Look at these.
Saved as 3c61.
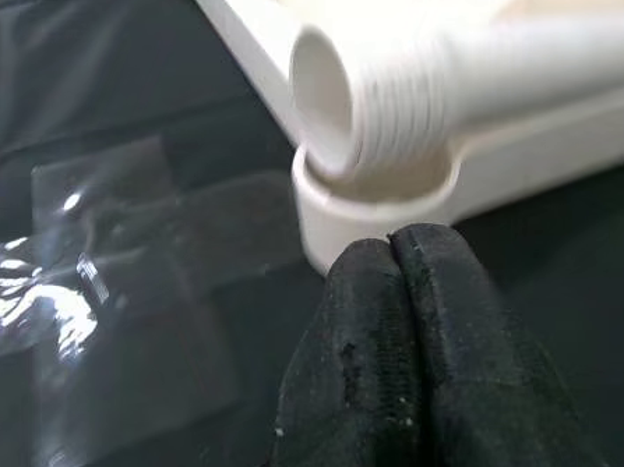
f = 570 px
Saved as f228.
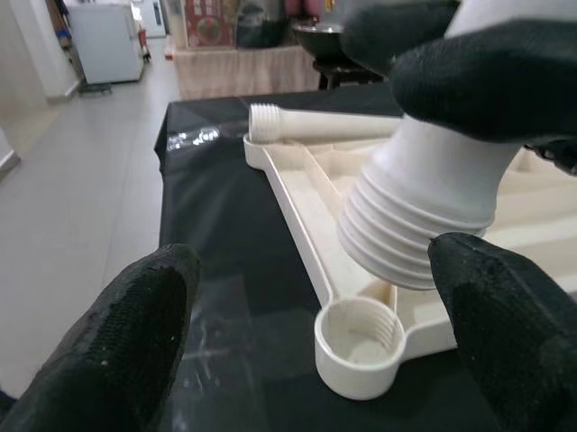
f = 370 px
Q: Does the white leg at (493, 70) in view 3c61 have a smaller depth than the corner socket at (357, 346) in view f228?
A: Yep
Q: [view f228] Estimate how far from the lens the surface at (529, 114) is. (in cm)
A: 7.8 centimetres
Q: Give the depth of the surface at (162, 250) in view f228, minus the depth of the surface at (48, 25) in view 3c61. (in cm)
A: -32.4 centimetres
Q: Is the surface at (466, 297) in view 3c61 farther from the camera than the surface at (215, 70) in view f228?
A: Nope
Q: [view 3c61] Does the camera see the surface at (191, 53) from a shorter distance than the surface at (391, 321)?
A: Nope
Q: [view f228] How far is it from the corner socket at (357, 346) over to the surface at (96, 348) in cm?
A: 19.8 centimetres
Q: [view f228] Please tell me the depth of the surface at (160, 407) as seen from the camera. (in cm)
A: 7.3 centimetres
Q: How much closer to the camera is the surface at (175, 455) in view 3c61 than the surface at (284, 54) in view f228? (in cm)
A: 112.2 centimetres
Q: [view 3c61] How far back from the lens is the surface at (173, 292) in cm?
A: 23.3 centimetres
